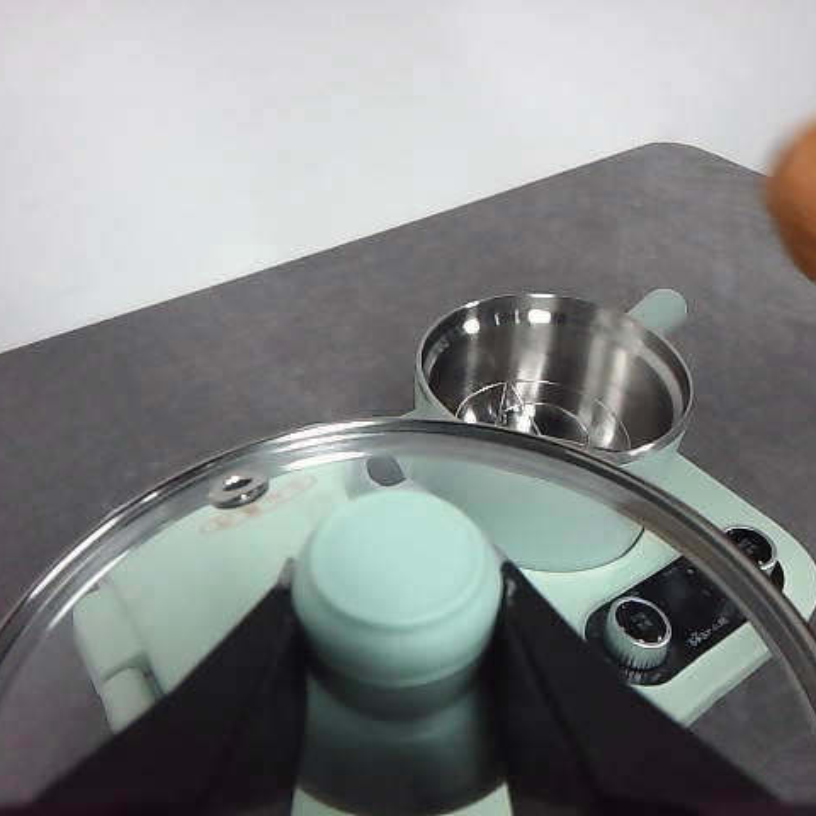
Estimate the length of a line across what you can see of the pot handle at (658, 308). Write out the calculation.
Physical span ~ 3.0 cm
Edges: (646, 296), (677, 327)
Apparent span = sqrt((677 - 646)**2 + (327 - 296)**2) = 44 px
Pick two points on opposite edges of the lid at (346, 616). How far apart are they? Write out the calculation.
Physical span ~ 15.5 cm
Edges: (11, 616), (801, 616)
Apparent span = 801 - 11 = 790 px
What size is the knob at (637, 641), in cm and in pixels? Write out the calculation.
Physical span ~ 3.6 cm
Edges: (637, 597), (637, 668)
Apparent span = 668 - 597 = 71 px
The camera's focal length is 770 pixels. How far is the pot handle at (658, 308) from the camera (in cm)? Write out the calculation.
Depth = focal length * physical span / apparent span = 770 * 3.0 / 44 = 52.5 cm
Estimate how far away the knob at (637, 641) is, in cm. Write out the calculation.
Depth = focal length * physical span / apparent span = 770 * 3.6 / 71 = 39.0 cm
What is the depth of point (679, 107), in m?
1.045
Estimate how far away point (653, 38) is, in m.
0.948
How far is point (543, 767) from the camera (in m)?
0.080
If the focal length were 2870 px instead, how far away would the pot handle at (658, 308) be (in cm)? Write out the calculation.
Depth = focal length * physical span / apparent span = 2870 * 3.0 / 44 = 195.7 cm
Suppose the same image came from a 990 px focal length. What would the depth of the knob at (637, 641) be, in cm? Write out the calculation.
Depth = focal length * physical span / apparent span = 990 * 3.6 / 71 = 50.2 cm
